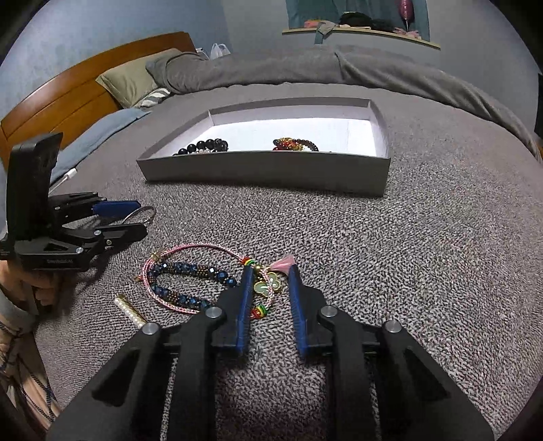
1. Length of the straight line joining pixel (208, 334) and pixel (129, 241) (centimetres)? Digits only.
14.3
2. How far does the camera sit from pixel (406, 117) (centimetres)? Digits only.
28.2
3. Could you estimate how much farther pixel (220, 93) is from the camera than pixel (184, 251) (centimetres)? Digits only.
50.6
